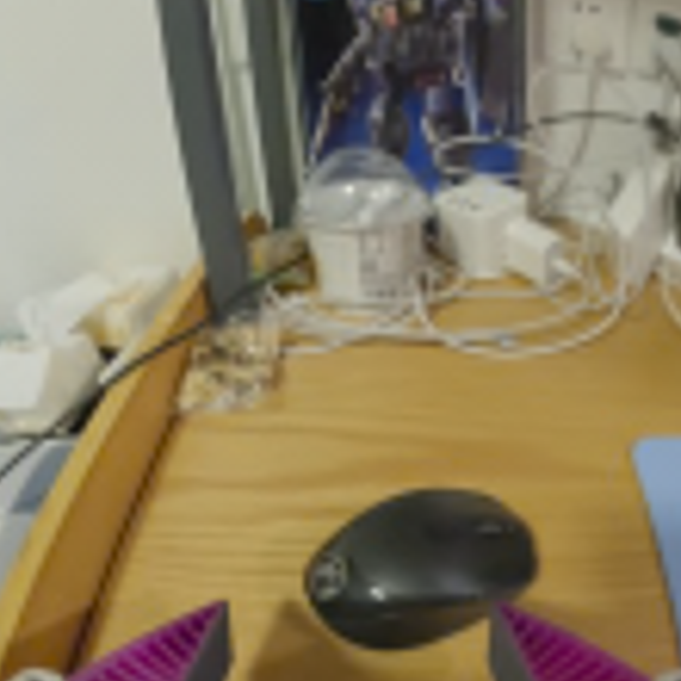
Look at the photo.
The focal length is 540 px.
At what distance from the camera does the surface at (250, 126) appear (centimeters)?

50.7 centimeters.

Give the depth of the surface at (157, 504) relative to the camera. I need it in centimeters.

27.6 centimeters from the camera.

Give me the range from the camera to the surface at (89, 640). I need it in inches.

It's roughly 8.2 inches from the lens.

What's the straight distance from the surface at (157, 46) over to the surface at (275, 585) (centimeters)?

Just about 53.9 centimeters.

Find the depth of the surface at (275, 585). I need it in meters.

0.230 meters.

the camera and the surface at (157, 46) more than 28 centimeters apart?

Yes

